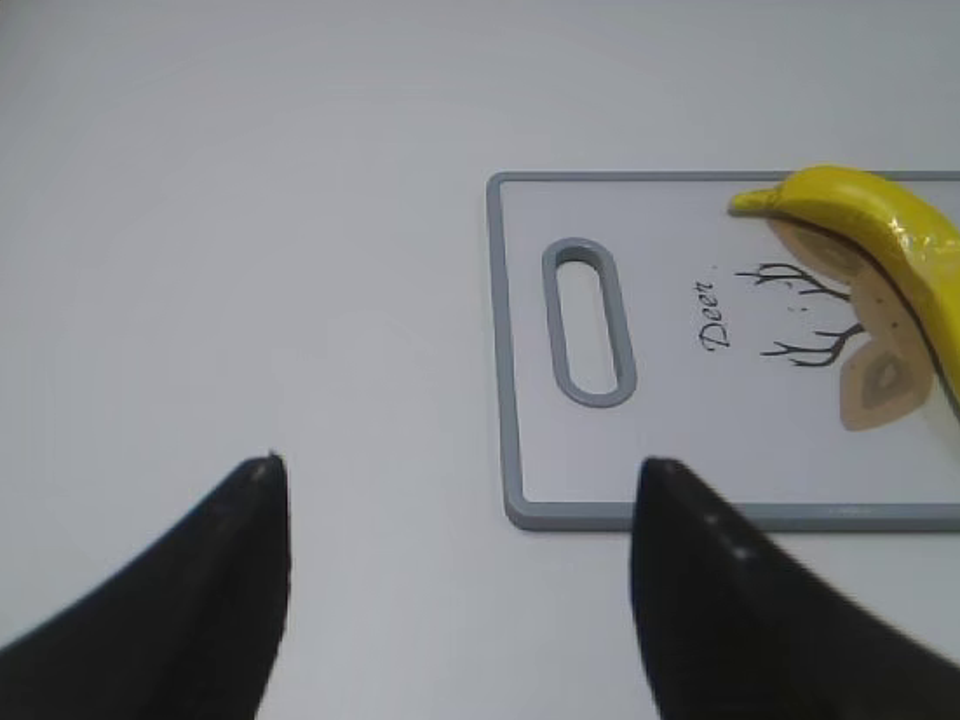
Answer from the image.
Question: Find which of the white grey-rimmed cutting board at pixel (750, 417) and the yellow plastic banana at pixel (948, 286) is closer to the robot's fingertips.
[A] the yellow plastic banana
[B] the white grey-rimmed cutting board
Answer: [B] the white grey-rimmed cutting board

